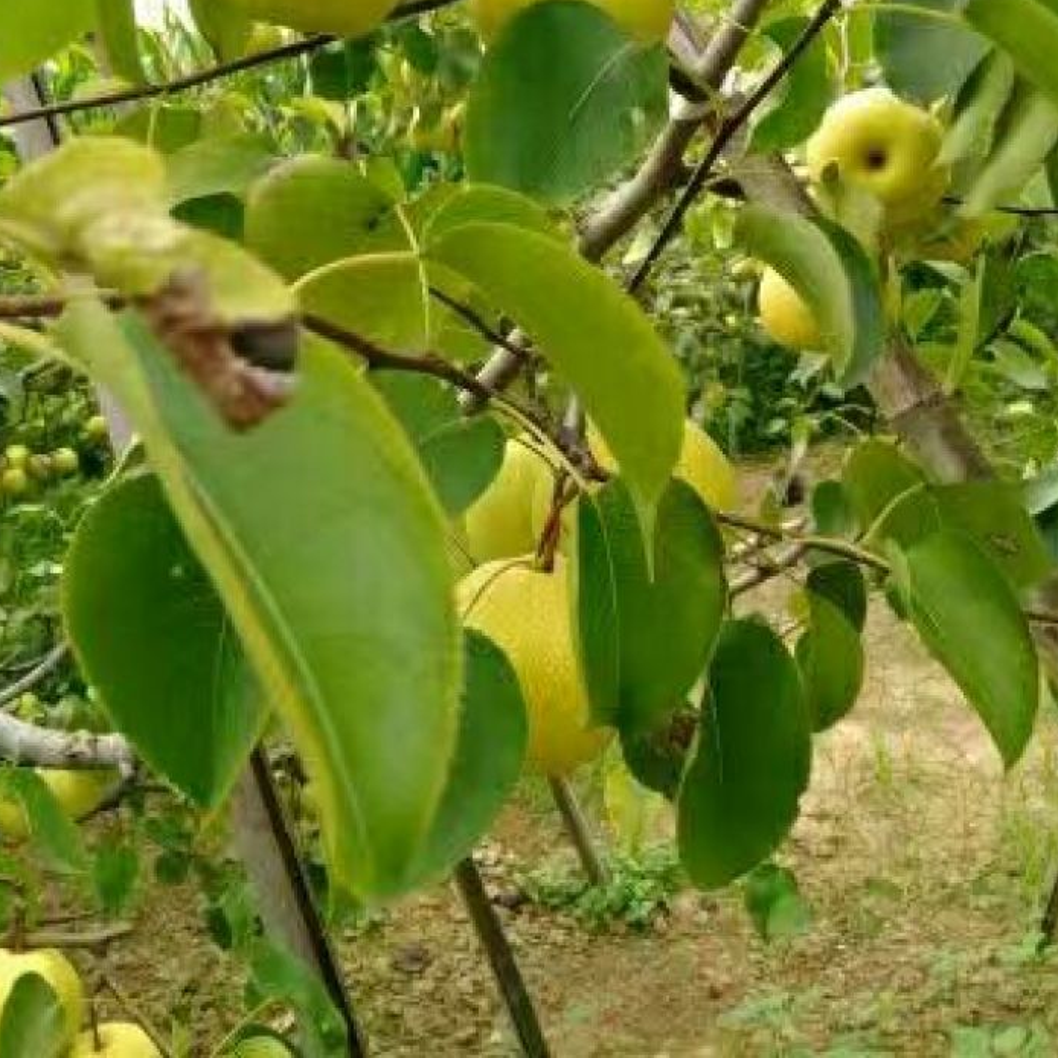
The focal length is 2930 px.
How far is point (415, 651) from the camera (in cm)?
56.6
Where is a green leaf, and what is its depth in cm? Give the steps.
Position in the image: (314, 580)
Edges: (134, 316), (427, 834)
Size in the image = √((427 − 134)² + (834 − 316)²) = 595 px
Actual size ≈ 11.5 cm
Distance = focal length × actual size / size in the image = 2930 × 11.5 / 595 = 56.6 cm
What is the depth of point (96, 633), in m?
0.66
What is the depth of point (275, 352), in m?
0.49
